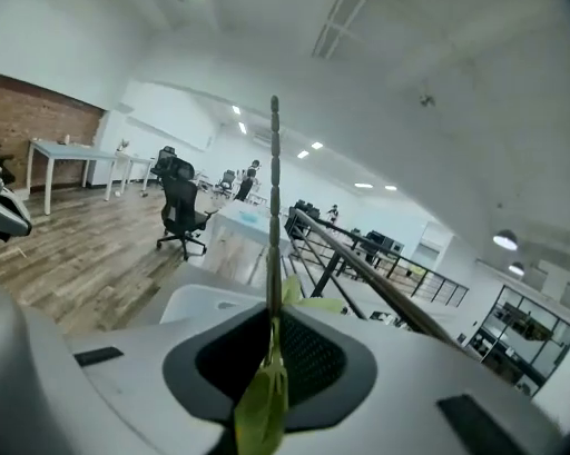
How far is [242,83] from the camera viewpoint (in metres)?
1.997

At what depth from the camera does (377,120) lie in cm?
225.7

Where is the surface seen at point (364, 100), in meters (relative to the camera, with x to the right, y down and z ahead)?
(1.284, -1.980, 2.118)

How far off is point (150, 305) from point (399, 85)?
3.631 m

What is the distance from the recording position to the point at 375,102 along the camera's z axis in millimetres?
2119

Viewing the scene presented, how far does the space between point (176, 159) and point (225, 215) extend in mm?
780

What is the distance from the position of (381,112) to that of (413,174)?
1.297 m

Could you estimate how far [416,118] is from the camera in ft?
7.053

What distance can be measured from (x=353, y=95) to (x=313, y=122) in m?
0.804

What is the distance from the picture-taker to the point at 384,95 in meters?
2.038

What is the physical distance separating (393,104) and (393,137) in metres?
0.564

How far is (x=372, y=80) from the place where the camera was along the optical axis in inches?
76.59

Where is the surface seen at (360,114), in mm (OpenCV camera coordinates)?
(1216, -1783, 2228)

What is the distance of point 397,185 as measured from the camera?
2768 mm

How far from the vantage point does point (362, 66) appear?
6.057 feet

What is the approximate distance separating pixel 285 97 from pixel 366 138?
1461 millimetres

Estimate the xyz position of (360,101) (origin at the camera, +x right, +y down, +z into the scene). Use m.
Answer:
(1.209, -1.957, 2.133)

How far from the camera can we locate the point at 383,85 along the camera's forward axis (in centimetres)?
195.9
